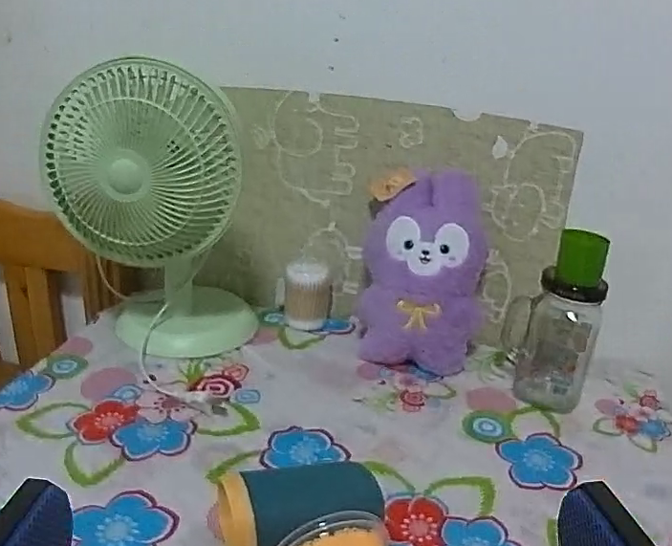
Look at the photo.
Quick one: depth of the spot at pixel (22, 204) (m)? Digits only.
0.820
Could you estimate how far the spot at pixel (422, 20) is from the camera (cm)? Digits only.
64.0
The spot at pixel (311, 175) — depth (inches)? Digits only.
28.6
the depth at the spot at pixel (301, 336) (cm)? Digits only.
71.8
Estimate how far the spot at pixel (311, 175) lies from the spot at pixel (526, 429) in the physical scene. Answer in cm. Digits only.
39.4
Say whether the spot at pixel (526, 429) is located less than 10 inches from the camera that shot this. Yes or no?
No.
